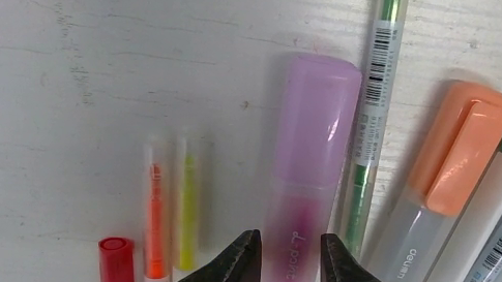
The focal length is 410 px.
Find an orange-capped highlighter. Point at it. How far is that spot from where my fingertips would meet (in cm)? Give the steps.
Where the fingertips would meet: pixel (290, 241), depth ~ 14.9 cm
Orange-capped highlighter: pixel (470, 125), depth ~ 13.4 cm
Ahead = object depth - fingertip depth = 13.4 - 14.9 = -1.5 cm
Right of the fingertips ~ 6.0 cm
Down from the fingertips ~ -4.0 cm
Total distance = sqrt(ahead**2 + right**2 + down**2) = sqrt((-1.5)**2 + 6.0**2 + (-4.0)**2) = 7.4 cm
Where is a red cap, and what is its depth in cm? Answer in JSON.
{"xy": [116, 249], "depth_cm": 15.5}
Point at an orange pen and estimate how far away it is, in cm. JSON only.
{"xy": [157, 191], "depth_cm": 15.1}
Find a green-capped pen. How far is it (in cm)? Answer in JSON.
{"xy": [376, 72], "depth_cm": 13.7}
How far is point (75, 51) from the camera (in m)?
0.13
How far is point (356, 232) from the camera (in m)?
0.16
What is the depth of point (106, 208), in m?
0.15
